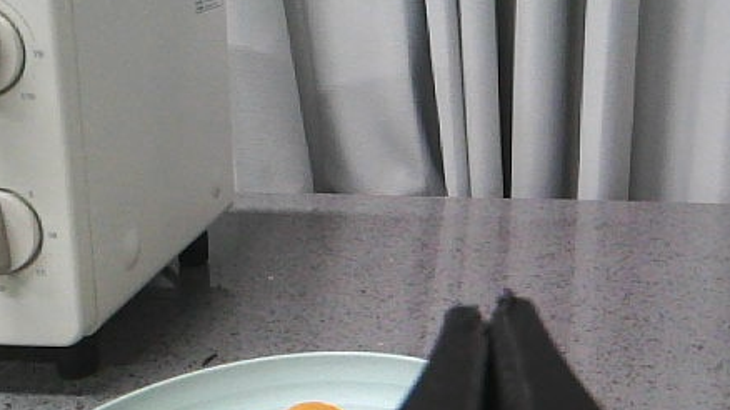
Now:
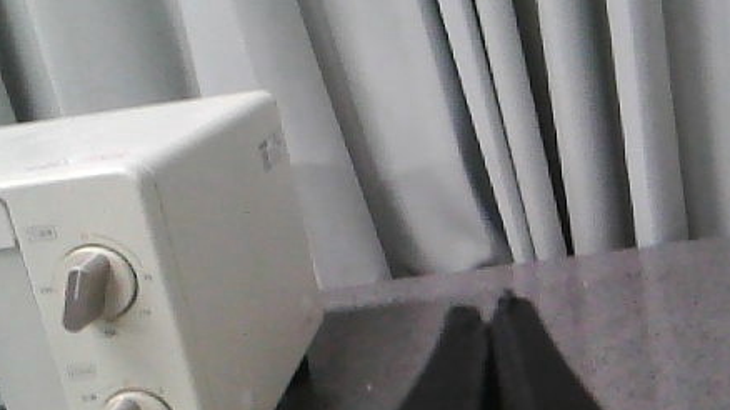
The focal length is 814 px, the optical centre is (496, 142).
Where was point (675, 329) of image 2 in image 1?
[607, 269]
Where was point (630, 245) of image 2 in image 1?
[570, 196]
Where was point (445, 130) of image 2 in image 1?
[398, 46]
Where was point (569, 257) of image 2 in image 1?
[505, 198]
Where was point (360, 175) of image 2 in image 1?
[299, 78]
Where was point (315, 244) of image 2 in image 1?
[238, 139]
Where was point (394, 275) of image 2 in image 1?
[317, 188]
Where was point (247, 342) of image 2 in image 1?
[143, 180]
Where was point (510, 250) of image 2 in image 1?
[444, 185]
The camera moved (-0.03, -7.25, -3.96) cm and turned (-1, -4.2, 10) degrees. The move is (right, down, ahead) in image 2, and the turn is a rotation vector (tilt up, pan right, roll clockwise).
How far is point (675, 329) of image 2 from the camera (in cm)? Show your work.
Match in image 1: (607, 269)
Lens distortion: small
Corrected for the turn = (607, 269) rotated by (1, 4.2, -10) degrees = (687, 230)
Disparity in y = 230 − 329 = -99 px
Pixels from centre = 230 − 142 = 88 px
Depth = (focal length × move down − pixels from centre × move ahead) / disparity = (814 × (-7.25) − 88 × (-3.96)) / (-99) = (-5901.5 − (-348.48)) / (-99) = -5553.02 / (-99) = 56.1 cm
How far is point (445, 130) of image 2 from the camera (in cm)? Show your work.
Match in image 1: (398, 46)
Lens distortion: small
Corrected for the turn = (398, 46) rotated by (1, 4.2, -10) degrees = (441, 46)
Disparity in y = 46 − 130 = -84 px
Pixels from centre = 46 − 142 = -96 px
Depth = (focal length × move down − pixels from centre × move ahead) / disparity = (814 × (-7.25) − (-96) × (-3.96)) / (-84) = (-5901.5 − 380.16) / (-84) = -6281.66 / (-84) = 74.8 cm
